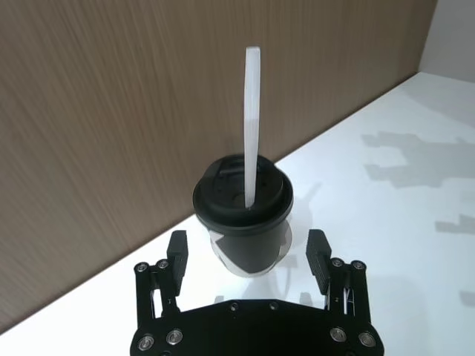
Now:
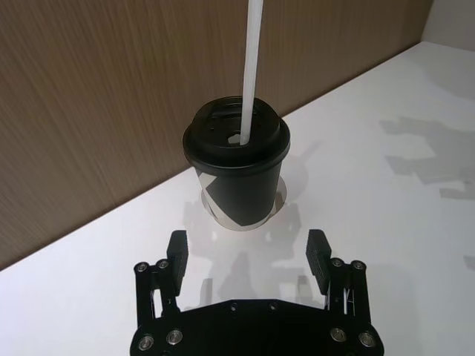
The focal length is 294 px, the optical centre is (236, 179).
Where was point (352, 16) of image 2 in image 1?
[352, 58]
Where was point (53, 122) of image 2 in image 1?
[73, 183]
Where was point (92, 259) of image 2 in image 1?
[107, 307]
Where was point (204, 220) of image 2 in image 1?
[213, 266]
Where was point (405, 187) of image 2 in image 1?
[408, 229]
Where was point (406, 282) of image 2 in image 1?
[410, 332]
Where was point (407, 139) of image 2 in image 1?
[408, 177]
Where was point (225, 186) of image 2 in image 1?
[233, 242]
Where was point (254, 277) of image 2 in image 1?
hidden
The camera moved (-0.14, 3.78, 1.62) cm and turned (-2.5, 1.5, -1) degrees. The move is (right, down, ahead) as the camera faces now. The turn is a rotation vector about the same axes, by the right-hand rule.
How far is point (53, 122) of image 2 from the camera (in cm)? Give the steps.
In image 1: (73, 183)
Lens distortion: small
With the camera's turn undone = (73, 183) rotated by (2.5, -1.5, 1) degrees = (63, 167)
Disparity in y = 167 - 122 = 45 px
Pixels from centre = 167 - 179 = -12 px
Depth = (focal length × move down - pixels from centre × move ahead) / disparity = (294 × 3.78 - (-12) × 1.62) / 45 = (1111.32 - (-19.44)) / 45 = 1130.76 / 45 = 25.1 cm
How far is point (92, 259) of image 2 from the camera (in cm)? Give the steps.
In image 1: (107, 307)
Lens distortion: small
With the camera's turn undone = (107, 307) rotated by (2.5, -1.5, 1) degrees = (98, 291)
Disparity in y = 291 - 259 = 32 px
Pixels from centre = 291 - 179 = 112 px
Depth = (focal length × move down - pixels from centre × move ahead) / disparity = (294 × 3.78 - 112 × 1.62) / 32 = (1111.32 - 181.44) / 32 = 929.88 / 32 = 29.1 cm
